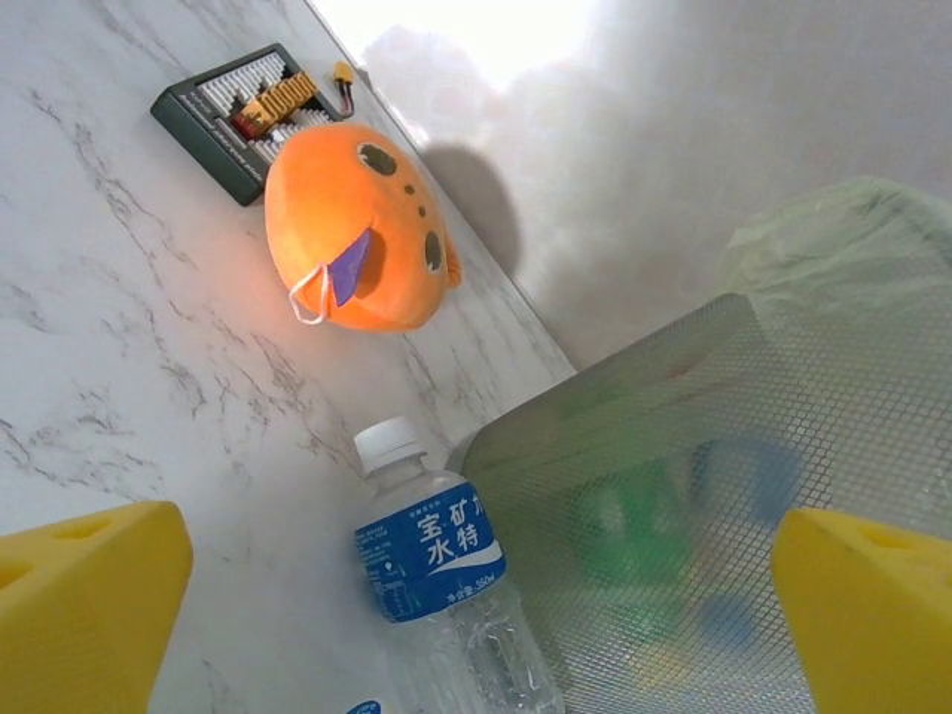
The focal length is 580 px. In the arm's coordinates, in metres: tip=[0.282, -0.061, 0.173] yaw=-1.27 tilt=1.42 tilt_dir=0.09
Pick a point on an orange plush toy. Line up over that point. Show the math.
Orange plush toy: at (359, 238)
Spot straight below the gripper: (21, 701)
Offset right in the image ≈ 0.017 m
Offset up in the image ≈ 0.187 m
Image right, in the arm's axes = (cos(yaw), sin(yaw)) = (cos(-1.27), sin(-1.27)) = (0.296, -0.955)
Image up, in the arm's axes = (-sin(yaw), cos(yaw)) = (0.955, 0.296)
Move = offset right × image right + offset up × image up = 0.017 × (0.296, -0.955) + 0.187 × (0.955, 0.296) = (0.184, 0.039) m
New position = tip + move = (0.282, -0.061) + (0.184, 0.039) = (0.466, -0.022) m
Distance to move = √(0.184² + 0.039²) = 0.188 m
Already lined up (within 0.02 m)? 0.188 ≥ 0.02, so no
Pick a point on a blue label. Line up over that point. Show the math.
Blue label: at (432, 554)
Spot straight below the gripper: (21, 701)
Offset right in the image ≈ 0.110 m
Offset up in the image ≈ 0.074 m
Image right, in the arm's axes = (cos(yaw), sin(yaw)) = (cos(-1.27), sin(-1.27)) = (0.296, -0.955)
Image up, in the arm's axes = (-sin(yaw), cos(yaw)) = (0.955, 0.296)
Move = offset right × image right + offset up × image up = 0.110 × (0.296, -0.955) + 0.074 × (0.955, 0.296) = (0.103, -0.083) m
New position = tip + move = (0.282, -0.061) + (0.103, -0.083) = (0.385, -0.144) m
Distance to move = √(0.103² + (-0.083)²) = 0.132 m
Already lined up (within 0.02 m)? 0.132 ≥ 0.02, so no
